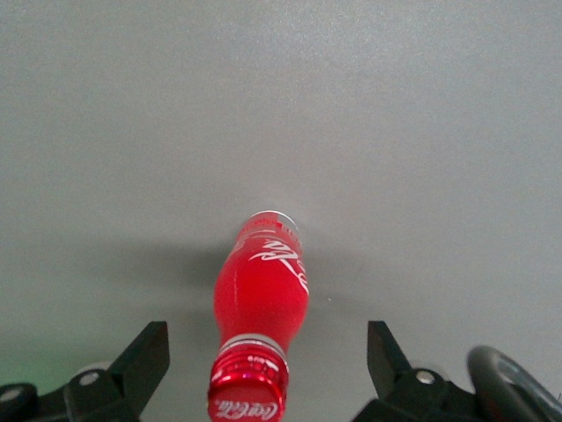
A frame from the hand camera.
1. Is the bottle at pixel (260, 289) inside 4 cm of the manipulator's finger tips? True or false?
True
